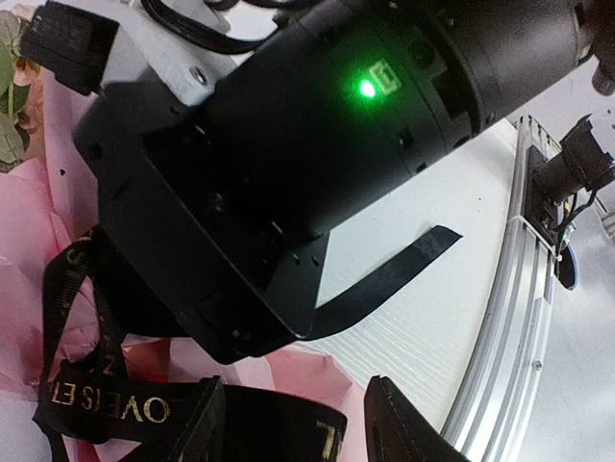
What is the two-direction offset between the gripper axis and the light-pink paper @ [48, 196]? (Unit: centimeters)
Move 12.0 centimeters to the left and 4.6 centimeters up.
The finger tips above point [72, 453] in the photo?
Yes.
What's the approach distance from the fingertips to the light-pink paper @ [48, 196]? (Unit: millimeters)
Approx. 55 millimeters.
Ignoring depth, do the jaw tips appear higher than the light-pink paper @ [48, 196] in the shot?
No.
